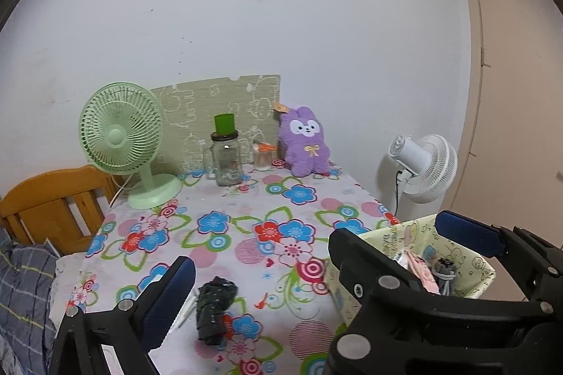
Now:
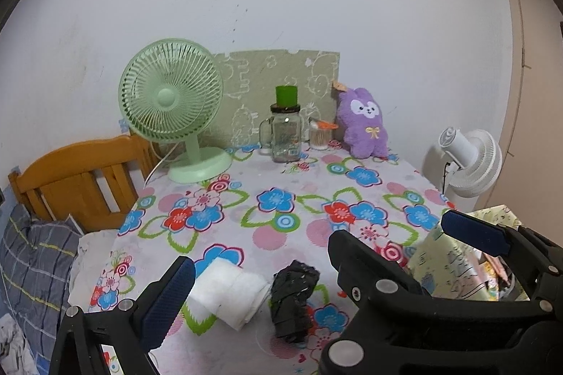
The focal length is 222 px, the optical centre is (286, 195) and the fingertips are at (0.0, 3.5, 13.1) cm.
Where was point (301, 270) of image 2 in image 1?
[219, 285]
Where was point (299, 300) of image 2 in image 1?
[213, 309]
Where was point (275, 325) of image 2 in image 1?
[197, 330]
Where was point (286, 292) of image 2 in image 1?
[202, 302]
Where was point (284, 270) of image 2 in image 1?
[206, 284]
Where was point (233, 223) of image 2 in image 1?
[175, 244]
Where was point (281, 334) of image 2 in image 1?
[200, 337]
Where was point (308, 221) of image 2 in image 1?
[238, 241]
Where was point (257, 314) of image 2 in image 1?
[186, 320]
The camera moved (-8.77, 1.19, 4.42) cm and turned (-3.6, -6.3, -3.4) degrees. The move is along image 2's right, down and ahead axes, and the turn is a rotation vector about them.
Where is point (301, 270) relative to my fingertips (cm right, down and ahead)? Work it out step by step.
Same point in image 1: (219, 285)
Lens distortion: too large to triangulate
Estimated depth ≈ 26.3 cm
Right of the camera ≈ 1.9 cm
Down from the camera ≈ 9.4 cm
Offset = (right, down, depth) - fingertips = (1.9, 9.4, 26.3) - (0.0, 3.5, 13.1) = (1.9, 5.9, 13.2) cm
Between the fingers? no
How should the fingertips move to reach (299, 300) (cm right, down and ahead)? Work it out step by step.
Same point in image 1: (213, 309)
Lens distortion: too large to triangulate
Estimated depth ≈ 21.8 cm
Right of the camera ≈ 1.4 cm
Down from the camera ≈ 11.3 cm
Offset = (right, down, depth) - fingertips = (1.4, 11.3, 21.8) - (0.0, 3.5, 13.1) = (1.4, 7.8, 8.7) cm
Between the fingers? no
